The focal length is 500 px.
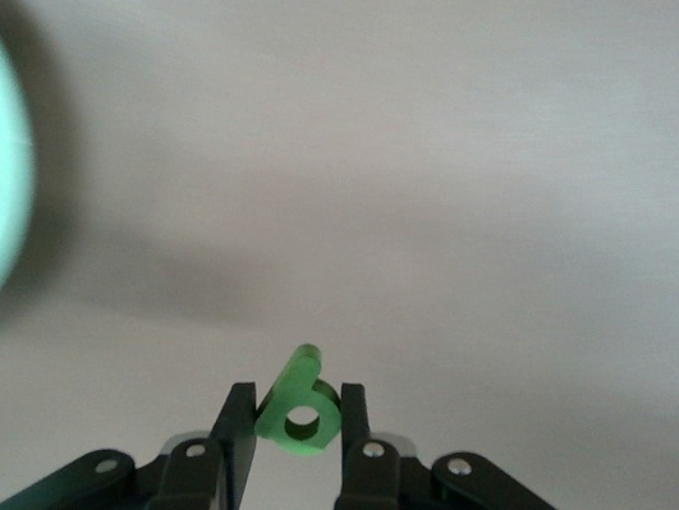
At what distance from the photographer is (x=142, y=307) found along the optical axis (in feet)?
0.771

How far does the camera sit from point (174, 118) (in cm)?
21.0

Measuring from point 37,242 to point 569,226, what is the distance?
0.248 meters

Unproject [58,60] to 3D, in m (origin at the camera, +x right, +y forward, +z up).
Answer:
(-0.117, 0.200, 0.081)

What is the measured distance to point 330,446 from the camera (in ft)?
0.872

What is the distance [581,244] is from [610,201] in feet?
0.079

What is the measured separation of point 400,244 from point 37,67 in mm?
175

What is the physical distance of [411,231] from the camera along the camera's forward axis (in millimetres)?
233

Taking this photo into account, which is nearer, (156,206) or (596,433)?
(156,206)

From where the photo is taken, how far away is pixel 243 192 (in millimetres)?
222

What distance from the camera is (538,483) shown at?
283mm

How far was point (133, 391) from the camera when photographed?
0.814 ft

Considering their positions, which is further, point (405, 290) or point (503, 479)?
point (405, 290)

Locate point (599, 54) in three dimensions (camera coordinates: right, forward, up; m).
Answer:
(0.113, 0.215, 0.088)

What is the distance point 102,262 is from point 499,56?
200 mm

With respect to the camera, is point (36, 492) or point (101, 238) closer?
point (36, 492)

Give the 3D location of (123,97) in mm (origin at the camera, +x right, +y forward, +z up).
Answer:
(-92, 206, 67)

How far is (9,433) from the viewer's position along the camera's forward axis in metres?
0.251

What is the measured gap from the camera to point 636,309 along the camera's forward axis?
0.254 meters

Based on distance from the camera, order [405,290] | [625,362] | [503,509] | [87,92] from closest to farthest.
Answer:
1. [503,509]
2. [87,92]
3. [405,290]
4. [625,362]

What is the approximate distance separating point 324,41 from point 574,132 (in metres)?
0.119

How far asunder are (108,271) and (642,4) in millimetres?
264

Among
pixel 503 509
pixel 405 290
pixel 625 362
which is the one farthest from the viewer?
pixel 625 362
